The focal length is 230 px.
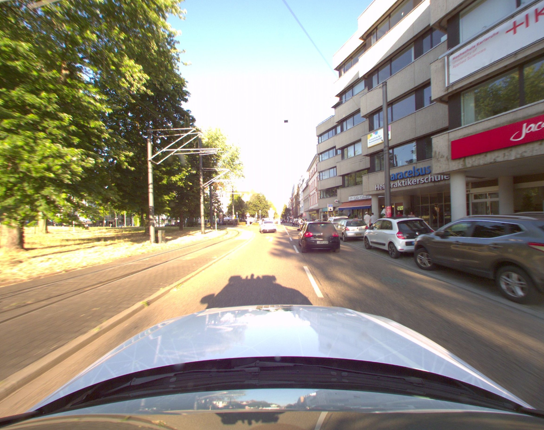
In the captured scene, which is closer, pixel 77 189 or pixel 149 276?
pixel 149 276

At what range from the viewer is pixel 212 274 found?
21.4 feet

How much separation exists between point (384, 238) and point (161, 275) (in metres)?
8.38

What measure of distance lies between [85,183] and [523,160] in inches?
771

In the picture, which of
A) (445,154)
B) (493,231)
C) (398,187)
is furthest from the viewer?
(398,187)

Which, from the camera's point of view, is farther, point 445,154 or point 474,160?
point 445,154

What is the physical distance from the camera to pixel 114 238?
56.1 feet

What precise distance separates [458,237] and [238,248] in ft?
32.5

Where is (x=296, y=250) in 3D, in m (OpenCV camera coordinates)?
(1.23, 1.74, 11.27)

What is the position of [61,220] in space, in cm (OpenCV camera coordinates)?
(-761, 20, 818)

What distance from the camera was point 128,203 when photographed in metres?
16.5

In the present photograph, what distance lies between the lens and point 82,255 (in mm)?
8989

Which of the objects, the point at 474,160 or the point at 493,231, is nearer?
the point at 493,231

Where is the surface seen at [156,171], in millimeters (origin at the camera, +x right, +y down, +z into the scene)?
(-8609, -3192, 16909)

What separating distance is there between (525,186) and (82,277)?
2138cm

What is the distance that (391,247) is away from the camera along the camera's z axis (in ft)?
29.0

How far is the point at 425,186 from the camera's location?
58.0ft

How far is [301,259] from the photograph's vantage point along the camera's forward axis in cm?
864

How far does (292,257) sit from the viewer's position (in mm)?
9059

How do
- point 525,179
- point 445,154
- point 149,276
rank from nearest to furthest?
point 149,276 → point 445,154 → point 525,179

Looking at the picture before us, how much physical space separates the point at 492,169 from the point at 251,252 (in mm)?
12732

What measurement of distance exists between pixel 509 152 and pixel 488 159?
26.8 inches

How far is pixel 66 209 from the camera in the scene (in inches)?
367
